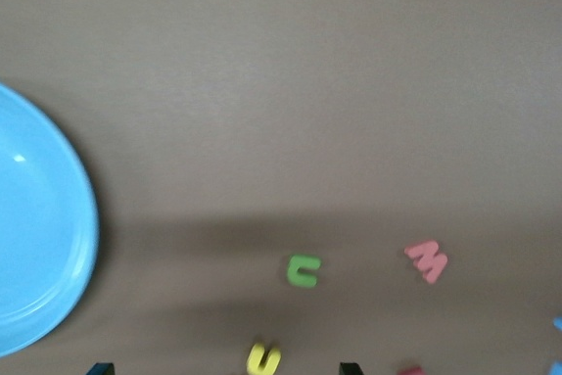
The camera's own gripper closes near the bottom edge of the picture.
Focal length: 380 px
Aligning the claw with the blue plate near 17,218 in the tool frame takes 6.1 inches to the left and 2.3 inches up.
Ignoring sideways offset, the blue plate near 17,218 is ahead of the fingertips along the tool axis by 4.2 inches.
